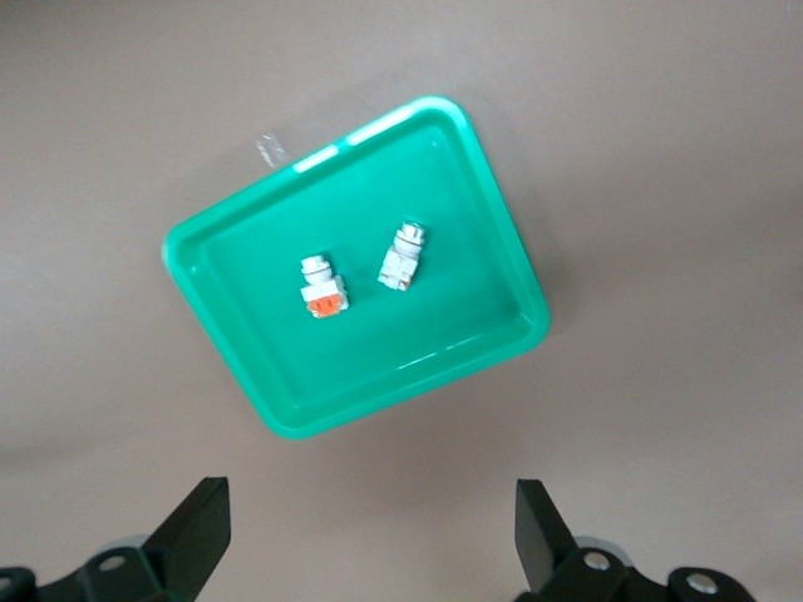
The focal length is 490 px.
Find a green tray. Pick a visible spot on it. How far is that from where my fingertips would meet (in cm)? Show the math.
Where the fingertips would meet: at (374, 490), depth ≈ 16.4 cm
Green tray: at (472, 312), depth ≈ 51.5 cm
Ahead = object depth - fingertip depth = 51.5 - 16.4 = 35.1 cm
Right of the fingertips ≈ 8.1 cm
Down from the fingertips ≈ -5.5 cm
Straight-line distance = √(ahead² + right² + down²) = √(35.1² + 8.1² + (-5.5)²) = 36.4 cm
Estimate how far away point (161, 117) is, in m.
0.472
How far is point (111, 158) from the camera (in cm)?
48.8
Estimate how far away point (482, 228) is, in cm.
48.5
